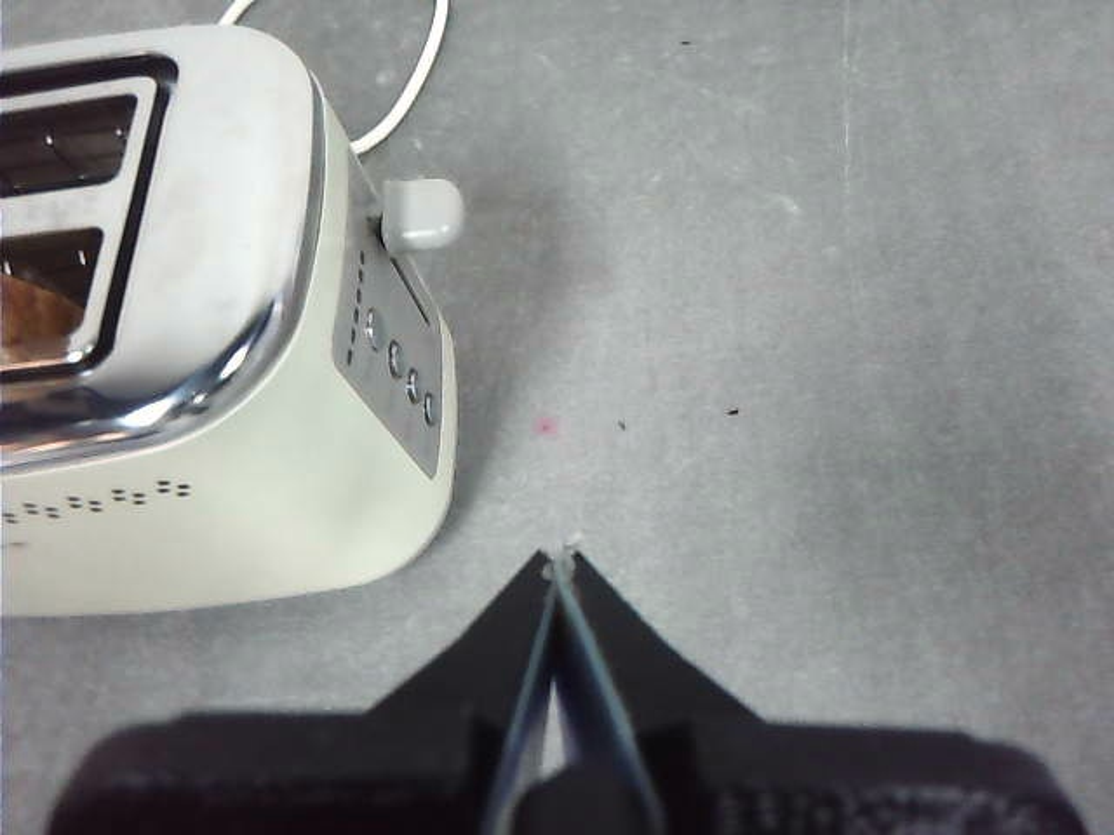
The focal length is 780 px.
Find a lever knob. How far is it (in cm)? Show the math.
Location: (422, 213)
Opposite edges: (382, 217), (463, 217)
Span in pixels = 463 - 382 = 81 px
Actual span ≈ 2.9 cm
Distance = focal length * actual span / span in pixels = 780 * 2.9 / 81 = 27.9 cm
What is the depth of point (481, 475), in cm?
37.4
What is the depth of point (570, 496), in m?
0.364
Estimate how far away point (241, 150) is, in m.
0.231
